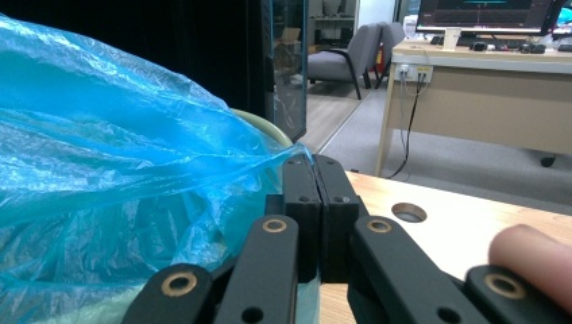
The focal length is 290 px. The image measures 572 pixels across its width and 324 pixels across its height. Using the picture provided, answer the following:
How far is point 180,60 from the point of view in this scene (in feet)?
4.624

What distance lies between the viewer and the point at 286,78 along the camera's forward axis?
5.792 ft

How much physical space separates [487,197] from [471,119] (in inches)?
19.19

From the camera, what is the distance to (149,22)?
1247mm

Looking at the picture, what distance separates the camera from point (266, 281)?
5.4 cm

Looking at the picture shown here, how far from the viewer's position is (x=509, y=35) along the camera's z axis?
1577mm

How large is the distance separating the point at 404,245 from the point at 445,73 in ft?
5.113

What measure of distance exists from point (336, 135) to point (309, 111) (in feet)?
1.968

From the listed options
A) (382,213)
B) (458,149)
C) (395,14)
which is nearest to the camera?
(382,213)

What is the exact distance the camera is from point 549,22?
148.2 centimetres

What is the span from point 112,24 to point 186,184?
126.4 centimetres

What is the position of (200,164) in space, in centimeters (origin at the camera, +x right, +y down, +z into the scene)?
(-4.5, 0.1, 15.6)

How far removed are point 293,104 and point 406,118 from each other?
2.353ft

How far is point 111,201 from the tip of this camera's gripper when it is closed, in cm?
9.7

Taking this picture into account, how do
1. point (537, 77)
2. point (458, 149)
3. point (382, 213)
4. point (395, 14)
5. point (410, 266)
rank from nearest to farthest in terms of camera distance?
1. point (410, 266)
2. point (382, 213)
3. point (537, 77)
4. point (458, 149)
5. point (395, 14)

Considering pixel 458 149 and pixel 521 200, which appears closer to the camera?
pixel 521 200

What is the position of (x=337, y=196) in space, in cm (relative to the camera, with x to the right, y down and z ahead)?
(1.5, 1.0, 8.2)

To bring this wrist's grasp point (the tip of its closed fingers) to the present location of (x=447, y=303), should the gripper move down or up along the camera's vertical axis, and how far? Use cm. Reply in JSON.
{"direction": "down", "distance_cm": 1.8}

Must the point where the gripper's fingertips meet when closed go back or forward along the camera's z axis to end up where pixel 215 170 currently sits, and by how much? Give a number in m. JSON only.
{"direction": "forward", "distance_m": 0.044}

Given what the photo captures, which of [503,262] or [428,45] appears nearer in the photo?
[503,262]

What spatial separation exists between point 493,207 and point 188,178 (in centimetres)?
47.3

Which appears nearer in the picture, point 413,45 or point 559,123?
point 559,123

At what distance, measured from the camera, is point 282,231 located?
0.069m

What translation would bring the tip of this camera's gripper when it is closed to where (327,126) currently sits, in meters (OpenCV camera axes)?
(0.352, -0.311, 2.408)

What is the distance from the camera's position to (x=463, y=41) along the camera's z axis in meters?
1.534

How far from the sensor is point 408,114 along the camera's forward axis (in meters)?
1.528

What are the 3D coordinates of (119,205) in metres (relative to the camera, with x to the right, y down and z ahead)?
(-0.080, 0.021, 0.141)
